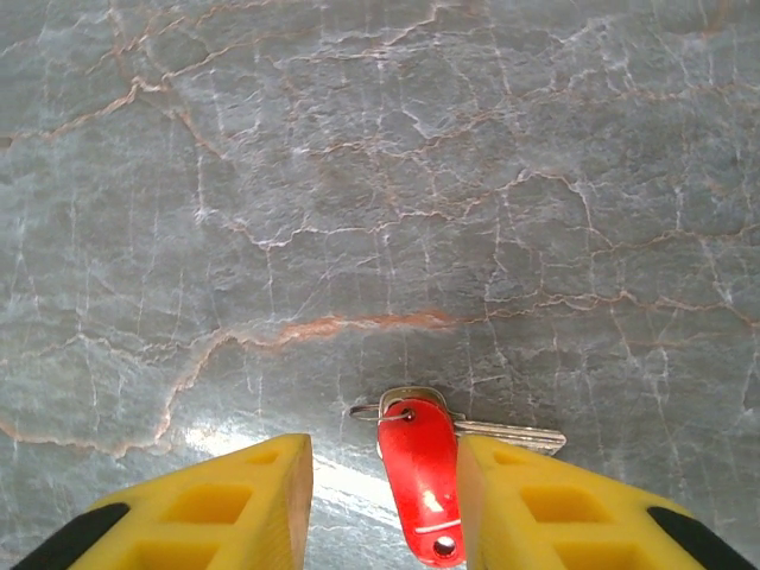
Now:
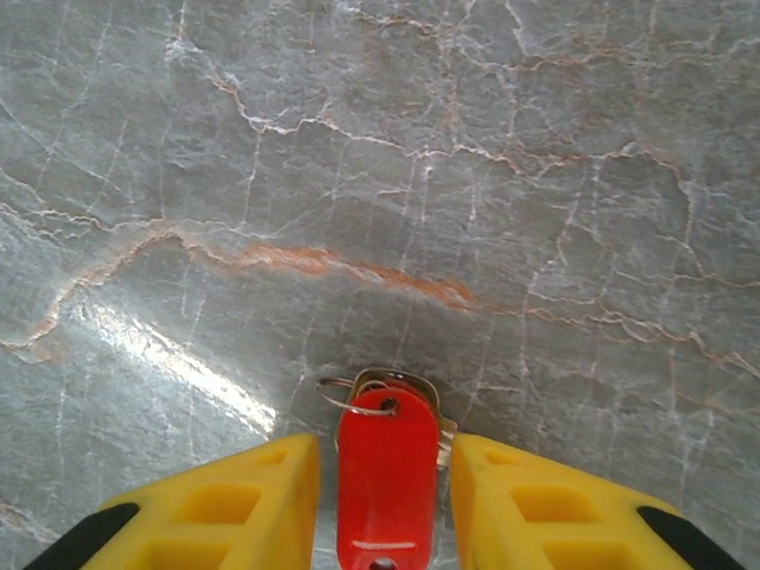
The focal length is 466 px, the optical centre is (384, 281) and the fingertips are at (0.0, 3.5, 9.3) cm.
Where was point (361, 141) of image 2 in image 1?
[335, 233]
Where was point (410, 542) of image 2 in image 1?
[456, 519]
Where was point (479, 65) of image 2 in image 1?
[398, 156]
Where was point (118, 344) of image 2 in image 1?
[212, 425]
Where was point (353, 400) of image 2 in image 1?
[381, 416]
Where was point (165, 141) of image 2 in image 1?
[209, 276]
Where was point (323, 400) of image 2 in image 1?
[362, 425]
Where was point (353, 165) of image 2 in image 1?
[334, 251]
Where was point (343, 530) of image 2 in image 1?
[405, 520]
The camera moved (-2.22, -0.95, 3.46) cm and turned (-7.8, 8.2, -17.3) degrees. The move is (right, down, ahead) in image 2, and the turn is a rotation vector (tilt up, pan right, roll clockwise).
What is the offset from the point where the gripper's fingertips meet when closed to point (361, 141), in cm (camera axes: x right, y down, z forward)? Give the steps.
Same point in image 1: (335, 233)
Lens distortion: small
Without the rotation = (335, 233) rotated by (7.8, -8.2, 17.3) degrees = (292, 143)
Disparity in x = 292 - 361 = -69 px
Pixels from centre = 292 - 384 = -92 px
Depth = (focal length · move right - pixels from centre · move ahead) / disparity = (466 · (-2.22) - (-92) · 3.46) / (-69) = (-1034.52 - (-318.32)) / (-69) = -716.2 / (-69) = 10.4 cm
Right of the camera = (x - centre x) · depth / focal length = (361 - 384) · 10.4 / 466 = -0.5 cm
Down from the camera = (y - centre y) · depth / focal length = (141 - 281) · 10.4 / 466 = -3.1 cm
Offset = (right, down, depth) - fingertips = (-0.5, -3.1, 10.4) - (0.0, 3.5, 9.3) = (-0.5, -6.6, 1.1) cm
Is that point where the fingertips would close? no
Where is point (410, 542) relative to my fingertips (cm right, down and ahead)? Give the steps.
Same point in image 1: (456, 519)
Lens distortion: small
Without the rotation = (456, 519) rotated by (7.8, -8.2, 17.3) degrees = (327, 444)
Disparity in y = 444 - 542 = -98 px
Pixels from centre = 444 - 281 = 163 px
Depth = (focal length · move down - pixels from centre · move ahead) / disparity = (466 · (-0.95) - 163 · 3.46) / (-98) = (-442.7 - 563.98) / (-98) = -1006.68 / (-98) = 10.3 cm
Right of the camera = (x - centre x) · depth / focal length = (410 - 384) · 10.3 / 466 = 0.6 cm
Down from the camera = (y - centre y) · depth / focal length = (542 - 281) · 10.3 / 466 = 5.8 cm
Offset = (right, down, depth) - fingertips = (0.6, 5.8, 10.3) - (0.0, 3.5, 9.3) = (0.6, 2.3, 1.0) cm
Is that point where the fingertips would close? no
